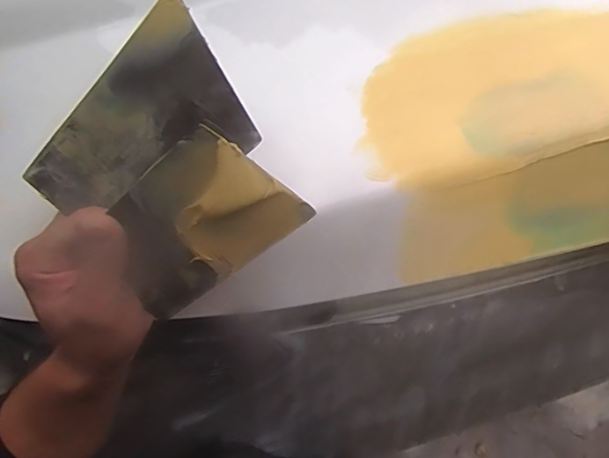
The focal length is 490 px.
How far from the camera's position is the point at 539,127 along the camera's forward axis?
318mm

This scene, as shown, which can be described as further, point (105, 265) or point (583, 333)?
point (583, 333)

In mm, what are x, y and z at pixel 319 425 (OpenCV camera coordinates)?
(15, 209, 522)

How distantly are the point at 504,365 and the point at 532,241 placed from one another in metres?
0.182

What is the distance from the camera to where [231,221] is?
0.236 metres

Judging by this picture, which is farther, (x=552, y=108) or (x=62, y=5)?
(x=62, y=5)

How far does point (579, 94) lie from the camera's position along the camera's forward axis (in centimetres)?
32.1

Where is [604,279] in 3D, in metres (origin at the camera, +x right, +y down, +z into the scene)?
(0.247, 0.042, 0.406)

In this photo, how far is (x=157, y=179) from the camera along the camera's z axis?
0.218 meters

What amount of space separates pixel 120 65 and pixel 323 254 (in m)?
0.173

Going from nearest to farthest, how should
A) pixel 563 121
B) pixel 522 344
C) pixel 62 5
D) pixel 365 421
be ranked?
pixel 563 121
pixel 62 5
pixel 522 344
pixel 365 421

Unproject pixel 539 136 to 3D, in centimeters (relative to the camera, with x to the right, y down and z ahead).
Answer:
(15.2, -6.0, 31.8)

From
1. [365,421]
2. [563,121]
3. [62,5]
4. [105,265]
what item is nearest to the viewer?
[105,265]

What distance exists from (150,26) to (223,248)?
10.8 centimetres

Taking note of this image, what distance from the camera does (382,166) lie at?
31.6 cm

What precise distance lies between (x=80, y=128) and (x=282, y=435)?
0.424 metres

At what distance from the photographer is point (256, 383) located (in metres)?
0.458

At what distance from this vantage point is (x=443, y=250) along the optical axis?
33.4 centimetres

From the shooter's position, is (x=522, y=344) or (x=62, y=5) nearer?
(x=62, y=5)

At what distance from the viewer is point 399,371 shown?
1.490 feet

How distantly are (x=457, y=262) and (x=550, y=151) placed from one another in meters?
0.093

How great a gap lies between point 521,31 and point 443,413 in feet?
1.258

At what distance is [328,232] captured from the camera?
328 millimetres
